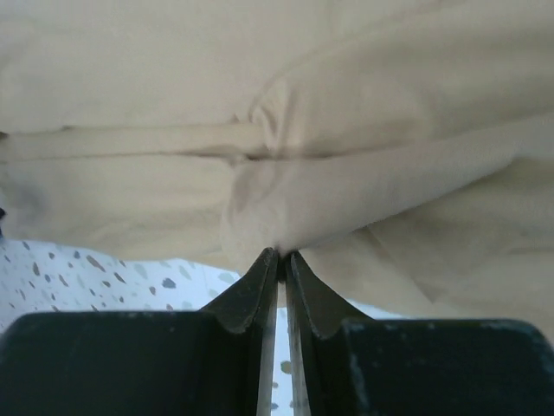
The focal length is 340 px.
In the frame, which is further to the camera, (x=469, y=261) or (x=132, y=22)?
(x=132, y=22)

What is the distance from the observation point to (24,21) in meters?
0.283

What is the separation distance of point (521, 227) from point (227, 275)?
0.661ft

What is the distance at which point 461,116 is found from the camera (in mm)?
157

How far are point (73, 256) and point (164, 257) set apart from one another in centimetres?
16.7

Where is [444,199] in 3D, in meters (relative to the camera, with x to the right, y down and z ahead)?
(0.079, -0.007, 0.167)

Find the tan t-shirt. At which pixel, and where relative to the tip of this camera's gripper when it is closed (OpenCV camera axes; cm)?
(363,113), offset (4.3, -7.0, 2.9)

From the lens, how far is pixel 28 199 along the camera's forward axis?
0.396 m

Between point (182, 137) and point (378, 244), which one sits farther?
point (182, 137)

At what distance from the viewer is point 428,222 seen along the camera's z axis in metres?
0.176

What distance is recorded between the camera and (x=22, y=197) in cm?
39.9

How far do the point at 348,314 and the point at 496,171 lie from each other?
0.115 meters

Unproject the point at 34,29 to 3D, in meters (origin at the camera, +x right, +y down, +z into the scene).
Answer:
(-0.208, -0.153, 0.281)

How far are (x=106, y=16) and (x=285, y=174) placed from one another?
0.580 ft

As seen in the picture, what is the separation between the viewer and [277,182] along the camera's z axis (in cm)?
19.7

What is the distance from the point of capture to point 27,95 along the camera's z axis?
12.61 inches

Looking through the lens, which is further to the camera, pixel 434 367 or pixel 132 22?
pixel 132 22

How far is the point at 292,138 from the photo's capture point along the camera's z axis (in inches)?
7.99
